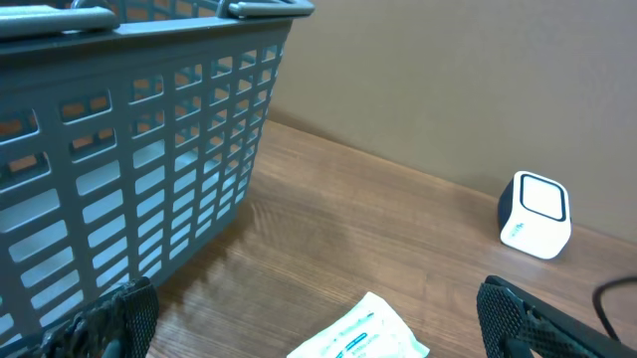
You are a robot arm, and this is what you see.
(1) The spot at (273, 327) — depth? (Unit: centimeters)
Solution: 33.4
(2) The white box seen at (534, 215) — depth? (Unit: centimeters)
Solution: 50.0
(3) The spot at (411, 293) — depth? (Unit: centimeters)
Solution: 40.7
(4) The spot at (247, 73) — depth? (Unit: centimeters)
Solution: 28.3
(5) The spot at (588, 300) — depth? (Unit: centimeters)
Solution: 46.2
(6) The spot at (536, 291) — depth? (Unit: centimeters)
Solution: 45.5
